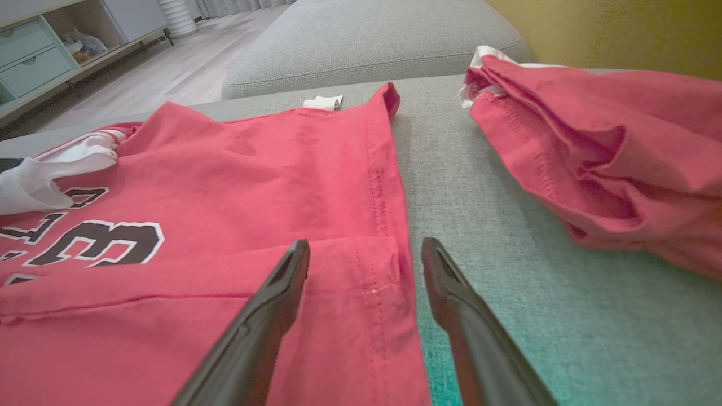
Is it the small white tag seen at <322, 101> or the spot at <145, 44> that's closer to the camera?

small white tag seen at <322, 101>

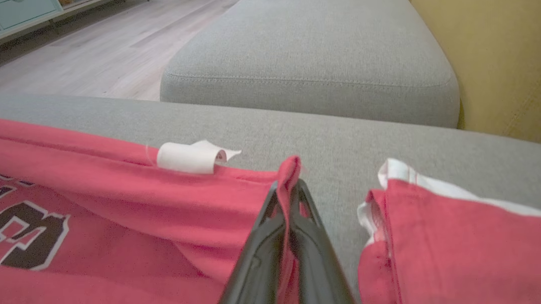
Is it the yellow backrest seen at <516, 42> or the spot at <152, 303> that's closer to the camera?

spot at <152, 303>

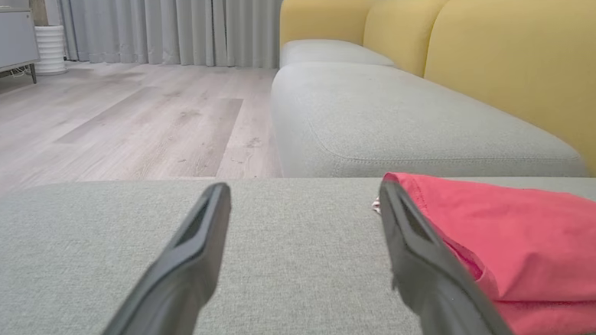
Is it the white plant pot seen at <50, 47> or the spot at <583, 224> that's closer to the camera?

spot at <583, 224>

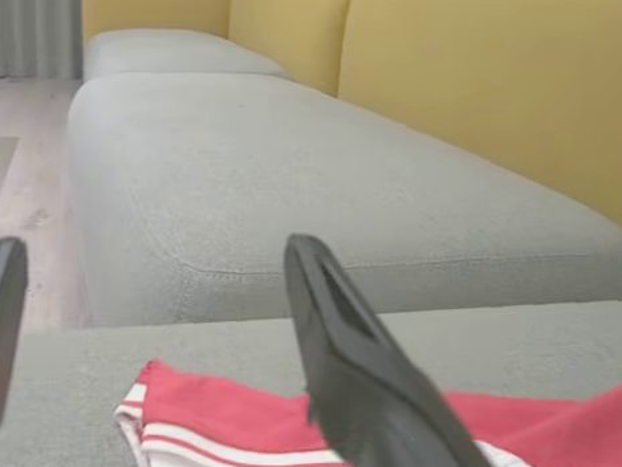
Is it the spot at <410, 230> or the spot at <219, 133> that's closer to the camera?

spot at <410, 230>

